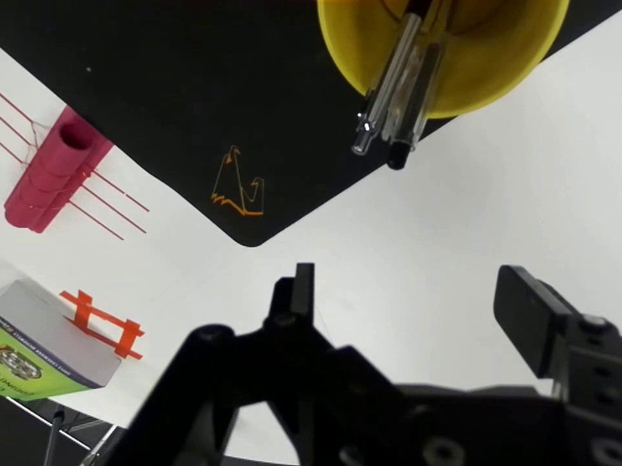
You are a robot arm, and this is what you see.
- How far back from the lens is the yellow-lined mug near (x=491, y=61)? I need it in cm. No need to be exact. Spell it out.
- Nineteen centimetres
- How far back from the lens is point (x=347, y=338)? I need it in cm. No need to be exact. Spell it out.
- Forty-eight centimetres
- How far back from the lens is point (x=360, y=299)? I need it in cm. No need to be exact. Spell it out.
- Forty-three centimetres
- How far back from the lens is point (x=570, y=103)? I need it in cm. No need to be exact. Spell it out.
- Twenty-seven centimetres
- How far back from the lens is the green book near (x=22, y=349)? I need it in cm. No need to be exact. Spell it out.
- Sixty-three centimetres
